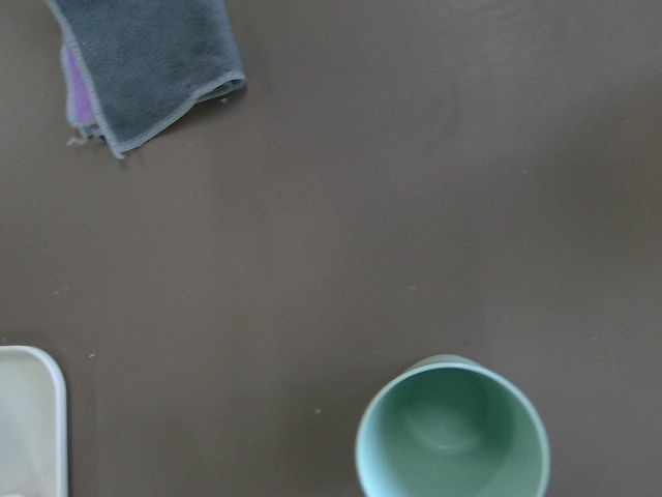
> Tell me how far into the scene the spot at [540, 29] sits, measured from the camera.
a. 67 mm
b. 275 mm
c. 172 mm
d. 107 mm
b
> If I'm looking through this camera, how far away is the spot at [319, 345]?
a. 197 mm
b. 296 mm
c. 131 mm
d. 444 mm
b
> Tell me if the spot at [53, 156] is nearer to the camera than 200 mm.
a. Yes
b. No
b
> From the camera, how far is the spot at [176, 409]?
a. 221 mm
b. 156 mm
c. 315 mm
c
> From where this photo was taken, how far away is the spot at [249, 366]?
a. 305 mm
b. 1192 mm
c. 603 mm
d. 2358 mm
a
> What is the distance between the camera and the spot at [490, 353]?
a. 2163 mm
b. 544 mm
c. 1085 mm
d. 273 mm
d
